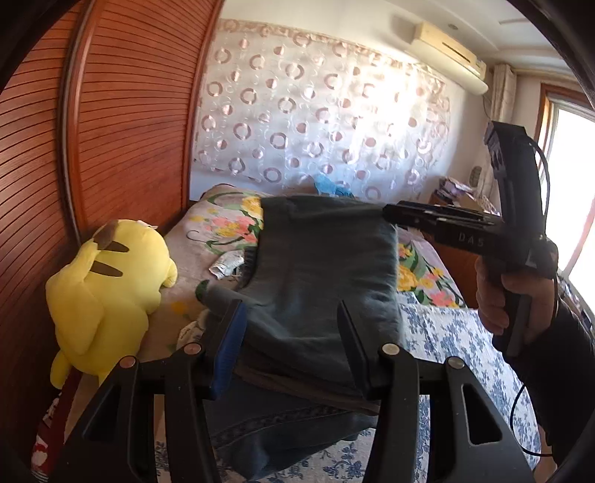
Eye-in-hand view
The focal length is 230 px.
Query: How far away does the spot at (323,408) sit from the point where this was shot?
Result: ~13.6 centimeters.
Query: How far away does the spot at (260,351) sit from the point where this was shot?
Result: ~14.7 centimeters.
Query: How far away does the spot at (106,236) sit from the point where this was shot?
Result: ~38.2 centimeters.
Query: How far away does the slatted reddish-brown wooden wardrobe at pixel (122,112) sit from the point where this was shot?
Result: ~43.7 centimeters.
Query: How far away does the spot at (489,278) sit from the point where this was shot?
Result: ~15.6 centimeters.
